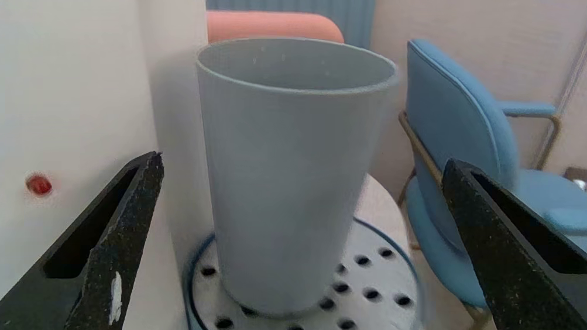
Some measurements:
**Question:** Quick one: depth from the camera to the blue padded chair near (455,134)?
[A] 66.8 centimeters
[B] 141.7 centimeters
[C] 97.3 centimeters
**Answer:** A

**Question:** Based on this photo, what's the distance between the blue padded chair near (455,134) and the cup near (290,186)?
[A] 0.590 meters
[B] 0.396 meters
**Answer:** A

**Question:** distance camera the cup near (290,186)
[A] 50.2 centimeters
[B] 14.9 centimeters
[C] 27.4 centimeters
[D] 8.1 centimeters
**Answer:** B

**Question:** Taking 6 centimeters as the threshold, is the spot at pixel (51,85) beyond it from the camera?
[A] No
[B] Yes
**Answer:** B

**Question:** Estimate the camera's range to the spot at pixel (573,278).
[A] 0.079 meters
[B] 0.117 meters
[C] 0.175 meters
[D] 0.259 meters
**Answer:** A

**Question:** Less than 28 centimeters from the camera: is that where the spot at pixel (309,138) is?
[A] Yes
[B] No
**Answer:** A

